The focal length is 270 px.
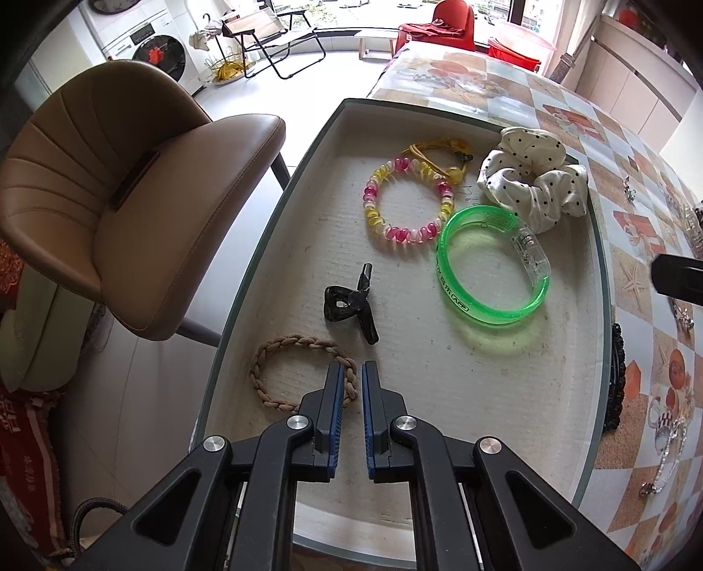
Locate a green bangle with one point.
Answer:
(492, 272)

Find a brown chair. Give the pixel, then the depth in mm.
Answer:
[132,211], 388 mm

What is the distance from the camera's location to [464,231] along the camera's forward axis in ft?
0.54

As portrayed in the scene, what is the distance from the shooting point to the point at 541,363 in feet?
0.45

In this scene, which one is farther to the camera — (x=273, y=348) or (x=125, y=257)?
(x=125, y=257)

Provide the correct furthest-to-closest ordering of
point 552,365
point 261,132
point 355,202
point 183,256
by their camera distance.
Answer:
point 261,132 → point 183,256 → point 355,202 → point 552,365

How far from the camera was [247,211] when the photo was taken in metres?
0.91

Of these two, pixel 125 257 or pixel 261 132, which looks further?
pixel 261 132

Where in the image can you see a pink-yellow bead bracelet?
(407, 200)

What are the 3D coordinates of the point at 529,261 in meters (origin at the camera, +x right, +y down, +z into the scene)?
(0.114, -0.025, 0.149)

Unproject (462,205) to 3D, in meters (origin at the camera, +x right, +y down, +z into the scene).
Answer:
(0.076, -0.067, 0.173)

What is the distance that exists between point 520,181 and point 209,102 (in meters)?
2.07

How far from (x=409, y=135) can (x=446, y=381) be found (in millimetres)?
190

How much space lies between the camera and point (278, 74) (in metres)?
1.23

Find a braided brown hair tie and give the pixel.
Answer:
(281, 352)

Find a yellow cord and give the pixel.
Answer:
(440, 152)

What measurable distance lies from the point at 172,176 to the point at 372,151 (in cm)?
43.8

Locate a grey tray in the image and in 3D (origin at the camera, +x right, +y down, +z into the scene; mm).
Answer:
(527, 395), at (103, 57, 132)

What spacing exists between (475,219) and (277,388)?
16.3 cm

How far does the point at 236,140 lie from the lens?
0.41 m

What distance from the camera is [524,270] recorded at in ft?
0.51

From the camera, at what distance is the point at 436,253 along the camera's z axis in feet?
0.53

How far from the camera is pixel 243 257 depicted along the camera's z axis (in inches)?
33.36
